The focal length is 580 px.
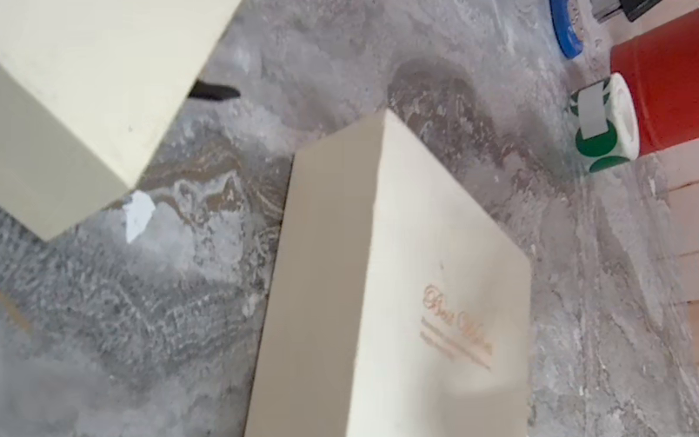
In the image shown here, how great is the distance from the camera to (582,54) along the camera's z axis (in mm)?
463

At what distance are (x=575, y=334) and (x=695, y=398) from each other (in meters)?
0.30

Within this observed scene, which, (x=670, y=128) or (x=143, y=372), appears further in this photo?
(x=670, y=128)

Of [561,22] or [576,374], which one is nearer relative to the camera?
[576,374]

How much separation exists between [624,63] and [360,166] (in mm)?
423

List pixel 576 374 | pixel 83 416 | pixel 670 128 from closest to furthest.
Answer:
1. pixel 83 416
2. pixel 576 374
3. pixel 670 128

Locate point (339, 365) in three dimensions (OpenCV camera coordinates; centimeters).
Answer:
(-0.3, 3.2, 13.3)

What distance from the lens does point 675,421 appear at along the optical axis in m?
0.48

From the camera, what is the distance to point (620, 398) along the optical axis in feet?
1.26

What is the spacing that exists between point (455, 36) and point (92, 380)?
0.768ft

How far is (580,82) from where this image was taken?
0.45 meters

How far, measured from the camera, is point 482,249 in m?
0.19

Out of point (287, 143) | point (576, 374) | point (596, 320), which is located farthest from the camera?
point (596, 320)

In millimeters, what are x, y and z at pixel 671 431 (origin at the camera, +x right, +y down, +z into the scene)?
(255, 161, 466)

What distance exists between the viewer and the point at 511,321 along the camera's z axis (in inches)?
7.67

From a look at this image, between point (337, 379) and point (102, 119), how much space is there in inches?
2.79

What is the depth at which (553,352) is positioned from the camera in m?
0.31

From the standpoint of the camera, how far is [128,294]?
129 mm

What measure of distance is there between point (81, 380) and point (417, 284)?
86mm

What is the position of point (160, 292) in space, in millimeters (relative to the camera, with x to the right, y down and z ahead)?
(-46, 17, 136)

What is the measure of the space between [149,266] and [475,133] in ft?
0.64

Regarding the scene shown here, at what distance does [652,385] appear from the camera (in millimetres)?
450
